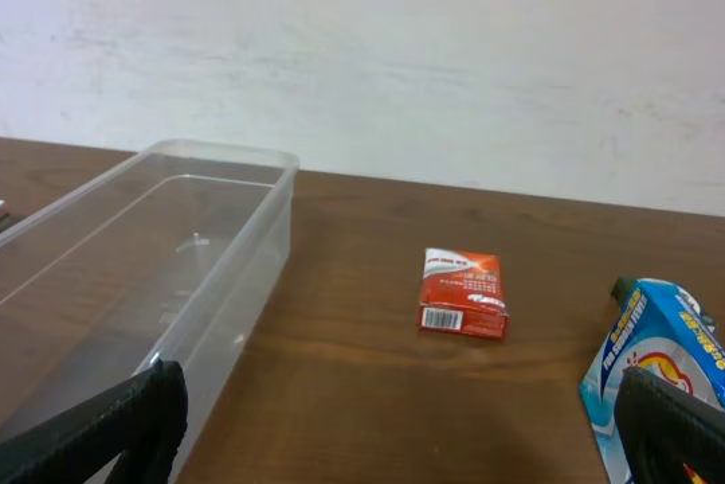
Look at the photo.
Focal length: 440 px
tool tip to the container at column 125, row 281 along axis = 0.233 meters
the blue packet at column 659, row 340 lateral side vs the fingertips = right
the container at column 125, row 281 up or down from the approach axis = down
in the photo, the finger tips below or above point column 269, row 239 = below
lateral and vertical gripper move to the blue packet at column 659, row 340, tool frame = right 0.145 meters, then down 0.081 meters
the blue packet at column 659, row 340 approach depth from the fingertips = 0.126 meters
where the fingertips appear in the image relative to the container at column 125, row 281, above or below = below
